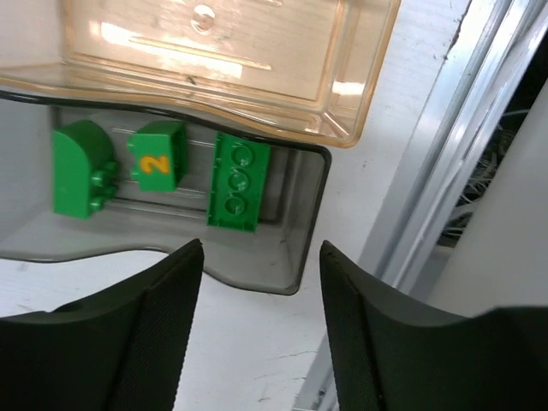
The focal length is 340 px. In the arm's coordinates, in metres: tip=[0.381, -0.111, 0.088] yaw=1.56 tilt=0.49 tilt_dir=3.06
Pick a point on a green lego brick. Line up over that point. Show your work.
Green lego brick: at (241, 164)
Spot straight below the gripper: (260, 198)
Gap right in the picture ≈ -0.012 m
Gap up in the picture ≈ 0.021 m
Picture right, in the arm's axes = (cos(yaw), sin(yaw)) = (cos(1.56), sin(1.56)) = (0.011, 1.000)
Picture up, in the arm's axes = (-sin(yaw), cos(yaw)) = (-1.000, 0.011)
Move = gap right × picture right + gap up × picture up = -0.012 × (0.011, 1.000) + 0.021 × (-1.000, 0.011) = (-0.021, -0.012) m
New position = tip + move = (0.381, -0.111) + (-0.021, -0.012) = (0.360, -0.123) m
Length of the move = √((-0.021)² + (-0.012)²) = 0.024 m
Lined up before the move (within 0.02 m)? 0.024 ≥ 0.02, so no
